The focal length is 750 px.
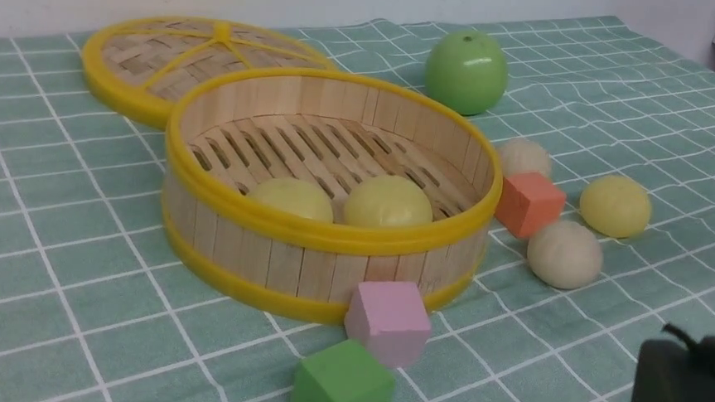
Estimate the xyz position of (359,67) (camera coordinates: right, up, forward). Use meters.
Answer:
(0.003, 0.135, 0.758)

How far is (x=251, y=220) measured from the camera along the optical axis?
0.394m

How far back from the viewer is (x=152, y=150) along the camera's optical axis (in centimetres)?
53.7

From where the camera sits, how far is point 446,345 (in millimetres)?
427

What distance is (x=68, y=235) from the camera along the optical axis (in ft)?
1.451

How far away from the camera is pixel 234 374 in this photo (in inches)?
14.87

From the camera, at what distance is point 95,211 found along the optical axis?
1.528 feet

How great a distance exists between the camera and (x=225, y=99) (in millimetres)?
534

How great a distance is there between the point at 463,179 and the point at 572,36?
60.2cm

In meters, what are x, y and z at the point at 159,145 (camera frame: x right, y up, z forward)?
(-0.142, 0.040, 0.546)

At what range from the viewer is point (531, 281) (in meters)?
0.496

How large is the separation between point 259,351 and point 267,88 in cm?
23.0

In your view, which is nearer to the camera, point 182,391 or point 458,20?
point 182,391

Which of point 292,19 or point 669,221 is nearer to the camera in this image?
point 669,221

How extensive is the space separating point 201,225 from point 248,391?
99 millimetres

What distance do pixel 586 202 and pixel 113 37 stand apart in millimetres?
409

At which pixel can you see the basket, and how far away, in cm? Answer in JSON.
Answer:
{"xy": [326, 235], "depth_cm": 39.2}

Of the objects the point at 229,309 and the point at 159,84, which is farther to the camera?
the point at 159,84
